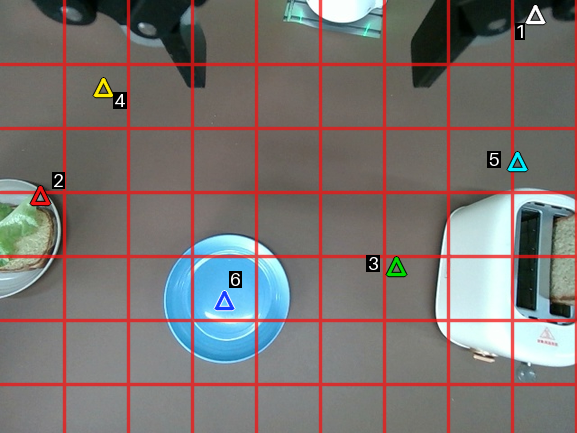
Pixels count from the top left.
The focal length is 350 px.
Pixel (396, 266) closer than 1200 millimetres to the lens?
Yep
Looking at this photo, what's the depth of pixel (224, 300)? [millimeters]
573 millimetres
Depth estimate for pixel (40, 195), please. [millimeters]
590 millimetres
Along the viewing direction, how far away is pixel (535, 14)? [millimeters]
715 millimetres
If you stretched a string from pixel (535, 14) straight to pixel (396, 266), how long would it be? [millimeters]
608 millimetres
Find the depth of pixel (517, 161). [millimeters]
644 millimetres
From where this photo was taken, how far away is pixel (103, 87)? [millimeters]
655 millimetres
